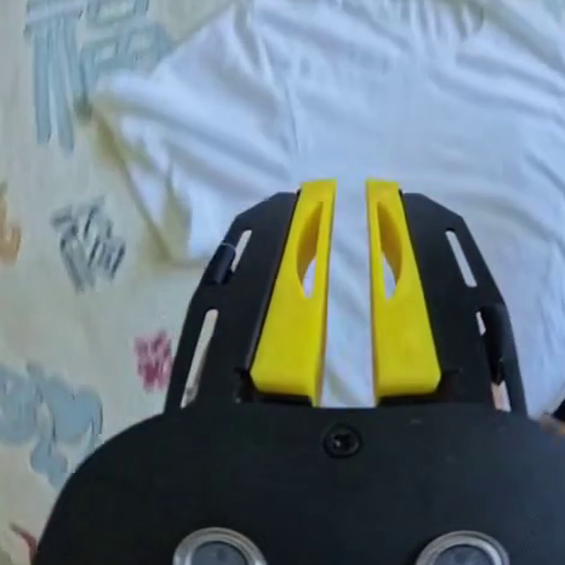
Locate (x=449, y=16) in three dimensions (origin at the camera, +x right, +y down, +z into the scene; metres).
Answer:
(0.158, -0.251, 0.231)

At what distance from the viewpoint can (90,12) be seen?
0.195m

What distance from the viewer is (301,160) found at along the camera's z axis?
0.241m

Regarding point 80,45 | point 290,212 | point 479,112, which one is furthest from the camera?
point 479,112

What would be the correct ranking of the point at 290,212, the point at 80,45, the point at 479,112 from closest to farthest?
1. the point at 290,212
2. the point at 80,45
3. the point at 479,112

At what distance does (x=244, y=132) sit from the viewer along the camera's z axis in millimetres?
231

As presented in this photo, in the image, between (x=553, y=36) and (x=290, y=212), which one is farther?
(x=553, y=36)

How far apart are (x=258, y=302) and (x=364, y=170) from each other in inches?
7.89

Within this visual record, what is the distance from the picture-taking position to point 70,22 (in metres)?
0.193

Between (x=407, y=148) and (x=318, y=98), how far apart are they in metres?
0.086

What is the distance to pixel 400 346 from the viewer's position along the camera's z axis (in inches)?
2.80

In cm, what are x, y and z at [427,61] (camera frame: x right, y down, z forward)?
(12.6, -19.2, 23.7)

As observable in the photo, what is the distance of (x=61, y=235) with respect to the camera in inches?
8.85

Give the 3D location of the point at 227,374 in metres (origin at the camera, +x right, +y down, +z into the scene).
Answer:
(-0.012, 0.020, 0.073)

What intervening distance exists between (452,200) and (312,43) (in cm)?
18.3

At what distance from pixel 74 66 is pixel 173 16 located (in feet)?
0.289

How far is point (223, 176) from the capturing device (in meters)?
0.235

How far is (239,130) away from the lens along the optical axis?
0.230 meters

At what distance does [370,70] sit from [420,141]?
0.074 meters

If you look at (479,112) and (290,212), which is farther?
(479,112)

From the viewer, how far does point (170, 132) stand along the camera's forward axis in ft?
0.735

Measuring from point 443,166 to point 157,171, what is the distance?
23.3 cm
